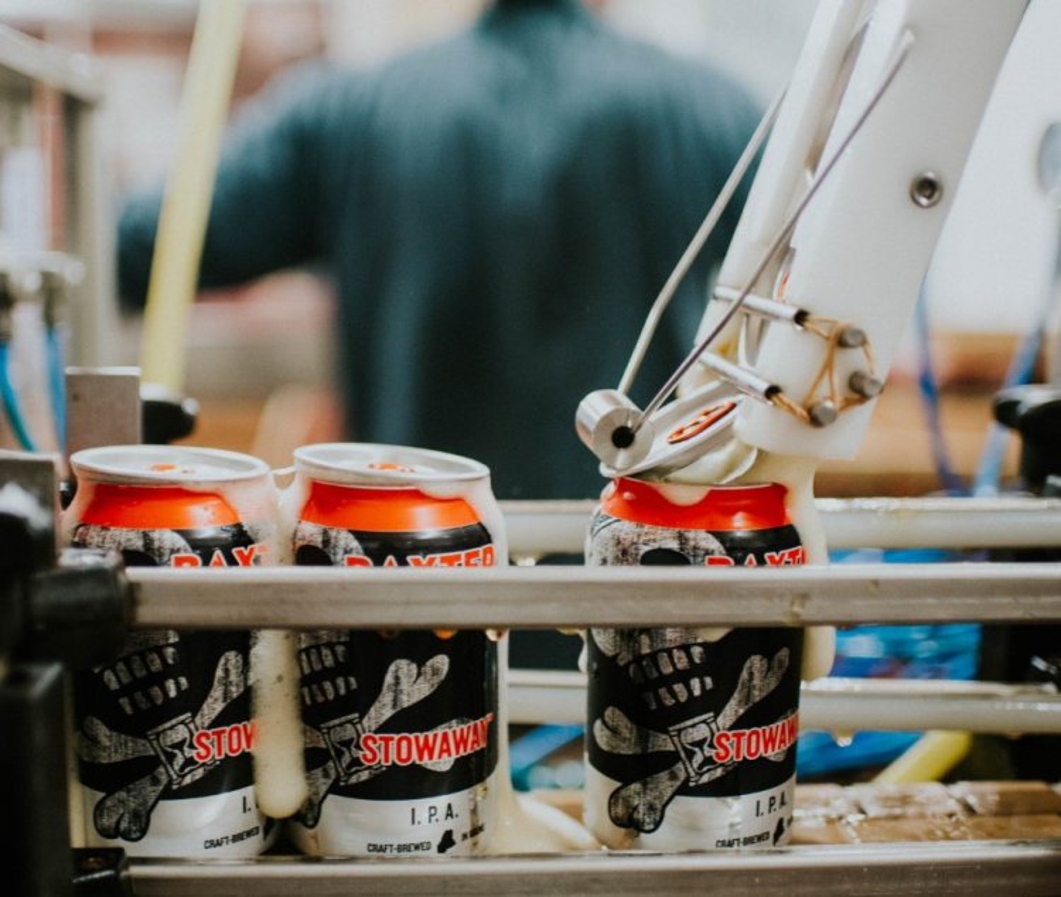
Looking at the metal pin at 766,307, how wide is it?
6 millimeters

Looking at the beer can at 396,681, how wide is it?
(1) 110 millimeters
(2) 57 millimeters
2

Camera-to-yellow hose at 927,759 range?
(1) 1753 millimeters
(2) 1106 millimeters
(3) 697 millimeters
3

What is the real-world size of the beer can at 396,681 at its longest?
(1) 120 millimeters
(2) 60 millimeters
1

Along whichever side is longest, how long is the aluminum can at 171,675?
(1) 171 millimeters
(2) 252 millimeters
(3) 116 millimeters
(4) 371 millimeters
3

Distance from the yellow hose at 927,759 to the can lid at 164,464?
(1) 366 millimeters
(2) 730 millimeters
1

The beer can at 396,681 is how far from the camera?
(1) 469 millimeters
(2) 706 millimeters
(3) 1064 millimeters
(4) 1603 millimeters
1

